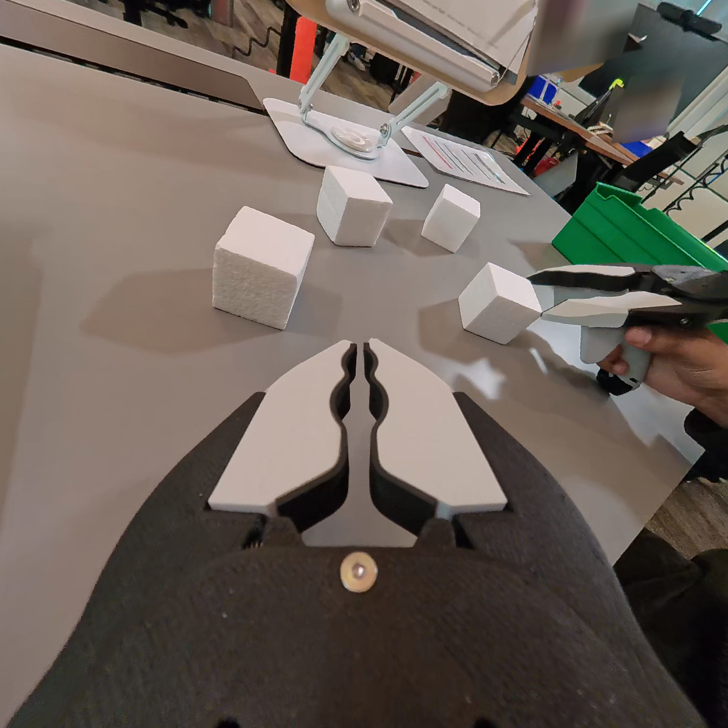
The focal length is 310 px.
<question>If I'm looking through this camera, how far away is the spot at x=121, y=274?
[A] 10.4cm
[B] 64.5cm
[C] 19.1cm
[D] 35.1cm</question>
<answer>C</answer>
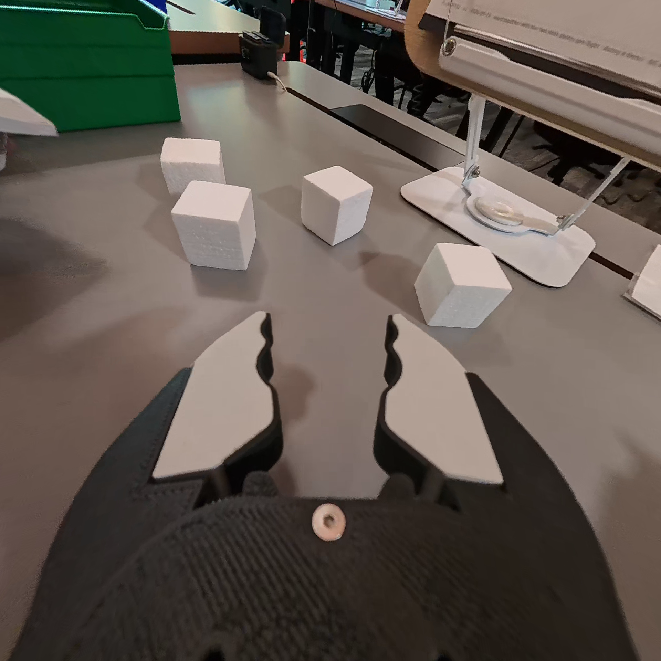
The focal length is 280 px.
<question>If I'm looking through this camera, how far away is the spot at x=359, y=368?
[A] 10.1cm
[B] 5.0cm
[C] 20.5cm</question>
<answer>C</answer>
